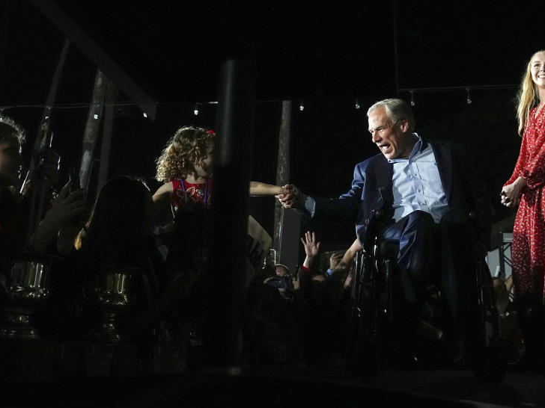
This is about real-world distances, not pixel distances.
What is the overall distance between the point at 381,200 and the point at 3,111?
5.25m

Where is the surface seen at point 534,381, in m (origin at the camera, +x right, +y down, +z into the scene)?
(1.13, 0.77, 2.73)

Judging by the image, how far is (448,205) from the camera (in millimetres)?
2710

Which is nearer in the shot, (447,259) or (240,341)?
(240,341)

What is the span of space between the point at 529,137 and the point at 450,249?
4.64 ft

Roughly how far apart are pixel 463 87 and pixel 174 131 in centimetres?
374

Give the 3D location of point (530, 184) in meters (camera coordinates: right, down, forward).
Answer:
(1.37, -0.10, 3.38)

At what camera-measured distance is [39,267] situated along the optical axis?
6.90 feet

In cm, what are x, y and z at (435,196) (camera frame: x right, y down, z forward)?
(71, -3, 278)

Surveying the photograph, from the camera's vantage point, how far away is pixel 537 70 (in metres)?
3.45

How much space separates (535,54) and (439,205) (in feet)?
4.29

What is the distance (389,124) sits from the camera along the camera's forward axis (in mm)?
3031

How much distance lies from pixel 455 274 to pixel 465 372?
1453 millimetres

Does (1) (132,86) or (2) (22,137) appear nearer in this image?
(1) (132,86)

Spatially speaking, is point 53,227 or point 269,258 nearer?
point 53,227

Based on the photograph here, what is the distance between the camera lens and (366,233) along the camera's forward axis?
2.46 m

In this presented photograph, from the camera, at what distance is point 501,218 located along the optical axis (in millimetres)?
15984

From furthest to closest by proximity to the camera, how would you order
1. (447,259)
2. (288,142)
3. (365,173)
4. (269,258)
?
(288,142) → (269,258) → (365,173) → (447,259)

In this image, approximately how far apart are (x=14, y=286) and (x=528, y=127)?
2805 millimetres

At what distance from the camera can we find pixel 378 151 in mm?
12824

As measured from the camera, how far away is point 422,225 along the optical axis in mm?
2486

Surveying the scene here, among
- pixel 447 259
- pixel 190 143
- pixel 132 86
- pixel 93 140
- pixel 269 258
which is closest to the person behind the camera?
pixel 132 86

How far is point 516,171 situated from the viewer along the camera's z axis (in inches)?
140
